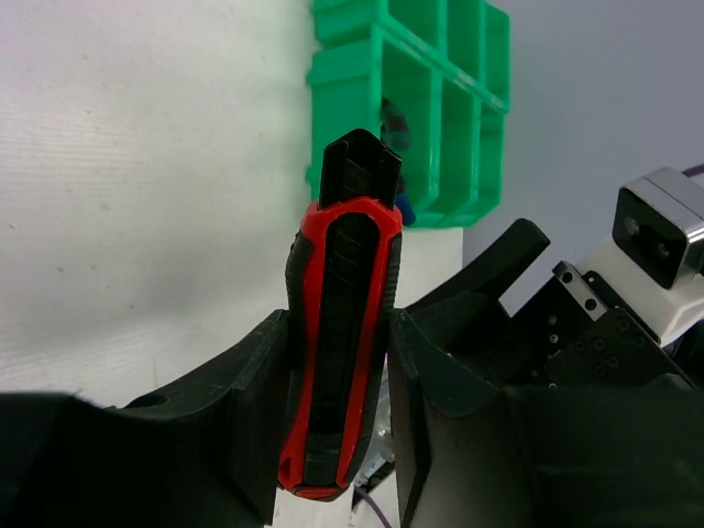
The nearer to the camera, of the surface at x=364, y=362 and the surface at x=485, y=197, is the surface at x=364, y=362.
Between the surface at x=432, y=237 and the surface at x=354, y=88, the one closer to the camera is the surface at x=354, y=88.
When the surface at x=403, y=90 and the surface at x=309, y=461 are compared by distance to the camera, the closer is the surface at x=309, y=461.
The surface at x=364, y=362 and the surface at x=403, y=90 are 0.398 m apart.
